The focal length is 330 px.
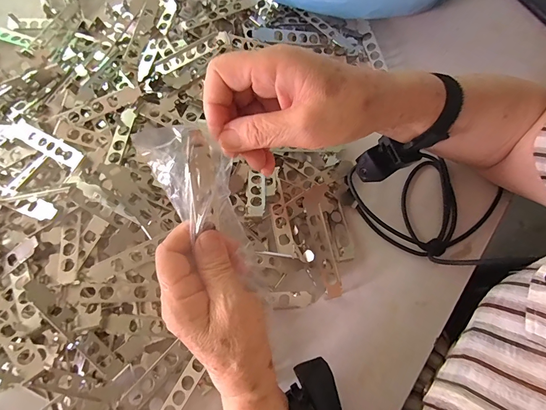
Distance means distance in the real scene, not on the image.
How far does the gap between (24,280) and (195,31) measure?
1.157ft

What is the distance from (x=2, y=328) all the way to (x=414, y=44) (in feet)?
1.91

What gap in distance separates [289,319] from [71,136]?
31.0cm

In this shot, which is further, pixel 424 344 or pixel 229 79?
pixel 424 344

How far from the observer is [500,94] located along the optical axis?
0.29 m

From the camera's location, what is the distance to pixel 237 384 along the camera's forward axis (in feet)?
0.80

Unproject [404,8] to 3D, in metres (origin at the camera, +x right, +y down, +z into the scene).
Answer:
(0.174, -0.259, 0.424)

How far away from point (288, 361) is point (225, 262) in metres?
0.15

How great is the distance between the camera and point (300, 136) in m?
0.22

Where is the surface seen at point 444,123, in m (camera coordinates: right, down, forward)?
(0.148, -0.070, 0.276)

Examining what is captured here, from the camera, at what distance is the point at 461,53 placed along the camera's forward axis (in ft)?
1.49

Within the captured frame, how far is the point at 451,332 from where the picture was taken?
36.5cm

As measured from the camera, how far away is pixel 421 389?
353 millimetres

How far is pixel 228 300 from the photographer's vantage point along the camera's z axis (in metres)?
0.24

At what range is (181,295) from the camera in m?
0.24

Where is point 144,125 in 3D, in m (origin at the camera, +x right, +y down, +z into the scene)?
(-0.148, -0.092, 0.387)

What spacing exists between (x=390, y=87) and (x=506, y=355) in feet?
0.70

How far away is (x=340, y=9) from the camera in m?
0.43

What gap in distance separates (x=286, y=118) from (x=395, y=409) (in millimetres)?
306

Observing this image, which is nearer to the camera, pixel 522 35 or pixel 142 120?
pixel 142 120

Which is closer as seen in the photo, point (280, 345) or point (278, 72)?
point (278, 72)

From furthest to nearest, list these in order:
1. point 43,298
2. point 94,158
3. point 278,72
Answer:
point 94,158
point 43,298
point 278,72

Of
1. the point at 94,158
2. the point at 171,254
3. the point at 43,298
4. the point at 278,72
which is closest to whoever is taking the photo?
the point at 278,72
